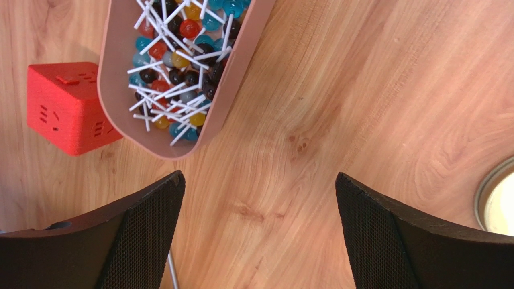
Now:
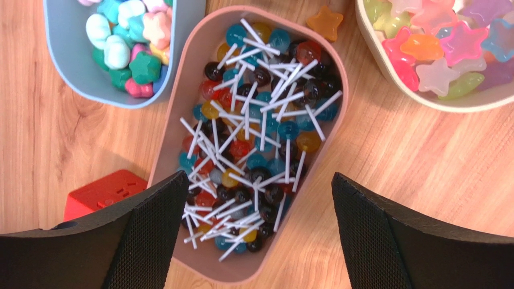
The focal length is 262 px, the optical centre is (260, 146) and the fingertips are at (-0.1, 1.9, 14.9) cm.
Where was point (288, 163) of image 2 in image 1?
[228, 34]
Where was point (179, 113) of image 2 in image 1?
out of view
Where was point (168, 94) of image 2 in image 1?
out of view
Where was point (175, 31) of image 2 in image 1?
out of view
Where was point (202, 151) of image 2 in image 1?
[153, 28]
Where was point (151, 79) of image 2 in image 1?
out of view
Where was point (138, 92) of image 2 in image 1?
out of view
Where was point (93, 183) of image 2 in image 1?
[55, 64]
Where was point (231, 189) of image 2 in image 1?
[182, 73]
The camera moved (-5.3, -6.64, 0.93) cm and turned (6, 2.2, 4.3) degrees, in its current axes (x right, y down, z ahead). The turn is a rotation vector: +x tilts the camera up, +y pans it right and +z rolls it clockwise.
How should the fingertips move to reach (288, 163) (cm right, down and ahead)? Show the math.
Match in image 1: (228, 34)
Lens distortion: small
Without the rotation = (228, 34) rotated by (-6, -2.2, -4.3) degrees = (212, 68)
Parallax in y = 68 - 163 = -95 px
Pixels from centre = 68 - 146 = -78 px
Depth = (focal length × move down - pixels from centre × move ahead) / parallax = (262 × (-6.64) - (-78) × 0.93) / (-95) = (-1739.68 - (-72.54)) / (-95) = -1667.14 / (-95) = 17.5 cm
Right of the camera = (x - centre x) × depth / focal length = (288 - 260) × 17.5 / 262 = 1.9 cm
Down from the camera = (y - centre y) × depth / focal length = (163 - 146) × 17.5 / 262 = 1.1 cm
Offset = (right, down, depth) - fingertips = (1.9, 1.1, 17.5) - (-0.1, 1.9, 14.9) = (2.0, -0.8, 2.6) cm
Between the fingers? no
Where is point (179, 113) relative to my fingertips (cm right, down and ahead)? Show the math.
Match in image 1: out of view, so can't triangulate
Depth ≈ 18.1 cm
Right of the camera = (x - centre x) × depth / focal length = (179 - 260) × 18.1 / 262 = -5.6 cm
Down from the camera = (y - centre y) × depth / focal length = (113 - 146) × 18.1 / 262 = -2.3 cm
Offset = (right, down, depth) - fingertips = (-5.6, -2.3, 18.1) - (-0.1, 1.9, 14.9) = (-5.5, -4.2, 3.2) cm
Between the fingers? no
